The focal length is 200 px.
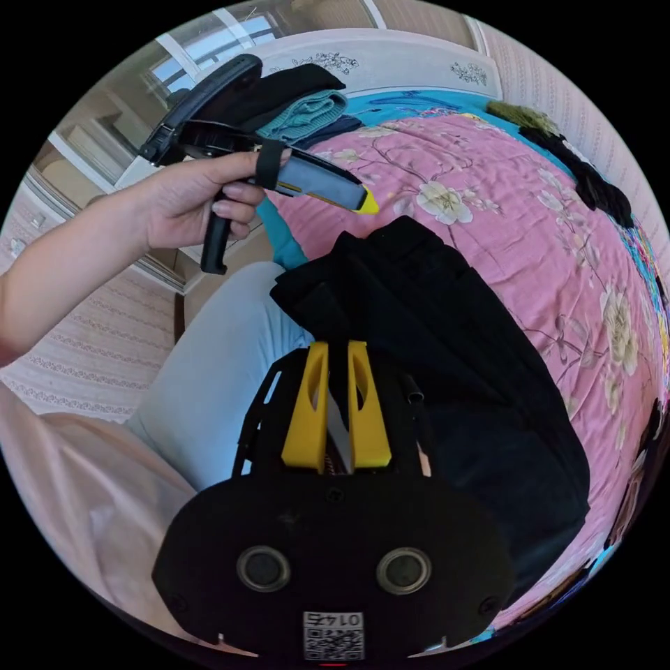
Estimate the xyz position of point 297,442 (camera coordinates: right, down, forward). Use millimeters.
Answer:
(-14, 36, 63)

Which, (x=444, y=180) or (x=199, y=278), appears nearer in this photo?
(x=444, y=180)

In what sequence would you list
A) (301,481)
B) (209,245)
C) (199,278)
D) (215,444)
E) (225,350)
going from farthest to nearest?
(199,278) → (225,350) → (215,444) → (209,245) → (301,481)

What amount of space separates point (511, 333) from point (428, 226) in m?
0.17

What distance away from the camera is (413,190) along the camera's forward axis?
23.9 cm

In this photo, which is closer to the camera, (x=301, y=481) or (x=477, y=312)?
(x=301, y=481)

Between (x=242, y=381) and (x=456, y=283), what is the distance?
27.4cm

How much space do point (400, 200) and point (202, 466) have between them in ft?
1.44

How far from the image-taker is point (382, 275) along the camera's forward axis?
18.7cm

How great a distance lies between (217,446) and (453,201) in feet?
1.50

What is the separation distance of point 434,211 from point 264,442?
320 millimetres

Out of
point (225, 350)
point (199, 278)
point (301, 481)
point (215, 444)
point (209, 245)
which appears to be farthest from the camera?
point (199, 278)

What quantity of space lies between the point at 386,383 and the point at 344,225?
0.853ft

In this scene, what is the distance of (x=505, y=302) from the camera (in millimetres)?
175

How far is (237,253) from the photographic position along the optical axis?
3.832ft

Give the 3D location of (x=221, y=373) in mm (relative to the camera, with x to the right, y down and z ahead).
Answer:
(-143, 40, 218)

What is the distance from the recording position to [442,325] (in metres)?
0.17

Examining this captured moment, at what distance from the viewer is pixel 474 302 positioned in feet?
0.56

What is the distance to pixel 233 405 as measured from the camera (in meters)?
0.21

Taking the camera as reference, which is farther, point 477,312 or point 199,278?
point 199,278

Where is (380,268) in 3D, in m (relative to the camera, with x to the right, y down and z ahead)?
(0.045, -0.074, 0.190)

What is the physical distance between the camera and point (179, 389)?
0.628 ft

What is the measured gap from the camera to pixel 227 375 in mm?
221
